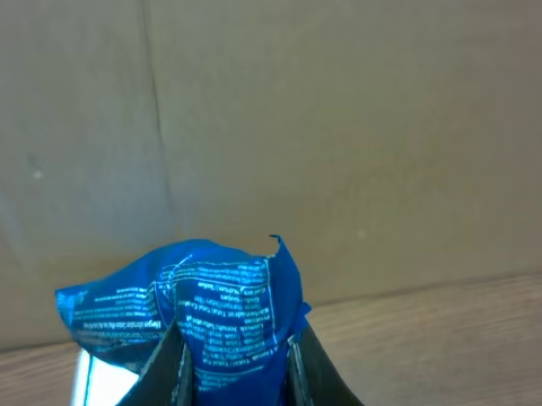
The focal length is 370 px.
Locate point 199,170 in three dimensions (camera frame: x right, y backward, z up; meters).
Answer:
(-0.061, -0.308, 0.027)

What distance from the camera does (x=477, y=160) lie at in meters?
0.376

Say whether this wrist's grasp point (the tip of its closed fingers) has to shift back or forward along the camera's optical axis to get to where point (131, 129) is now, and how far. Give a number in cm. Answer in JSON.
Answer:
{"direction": "forward", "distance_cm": 17.5}

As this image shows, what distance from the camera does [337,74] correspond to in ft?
0.929

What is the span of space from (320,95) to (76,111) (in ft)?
0.600

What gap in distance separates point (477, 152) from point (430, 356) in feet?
0.736

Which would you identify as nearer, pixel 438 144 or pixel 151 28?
pixel 151 28

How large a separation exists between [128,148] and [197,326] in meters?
0.237

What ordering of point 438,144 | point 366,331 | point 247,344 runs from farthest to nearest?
point 366,331 > point 438,144 > point 247,344

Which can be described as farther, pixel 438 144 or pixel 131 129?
pixel 438 144

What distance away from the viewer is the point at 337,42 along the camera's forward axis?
0.876 ft

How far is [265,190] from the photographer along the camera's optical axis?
0.339 meters

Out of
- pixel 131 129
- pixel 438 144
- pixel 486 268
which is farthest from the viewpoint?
pixel 486 268

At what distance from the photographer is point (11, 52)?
218 mm

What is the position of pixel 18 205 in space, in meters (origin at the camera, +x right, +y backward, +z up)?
(-0.211, -0.287, -0.002)

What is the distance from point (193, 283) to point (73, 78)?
222mm

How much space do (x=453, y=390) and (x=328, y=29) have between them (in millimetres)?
371

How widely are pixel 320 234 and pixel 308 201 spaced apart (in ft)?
0.163

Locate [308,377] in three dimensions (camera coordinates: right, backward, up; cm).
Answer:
(0.6, -6.2, -2.9)

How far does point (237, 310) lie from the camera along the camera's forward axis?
0.073 metres

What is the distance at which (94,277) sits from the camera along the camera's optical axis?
0.359 meters

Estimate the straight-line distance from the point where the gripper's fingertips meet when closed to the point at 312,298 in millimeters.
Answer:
382

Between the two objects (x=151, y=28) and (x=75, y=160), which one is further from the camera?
(x=75, y=160)

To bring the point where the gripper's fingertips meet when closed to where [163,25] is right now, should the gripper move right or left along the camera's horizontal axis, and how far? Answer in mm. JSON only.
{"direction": "left", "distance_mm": 62}

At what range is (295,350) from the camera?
71 mm

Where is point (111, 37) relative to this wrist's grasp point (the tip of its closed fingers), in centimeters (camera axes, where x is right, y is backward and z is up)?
(-9.5, -13.3, 14.2)

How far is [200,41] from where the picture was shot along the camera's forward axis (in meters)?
0.244
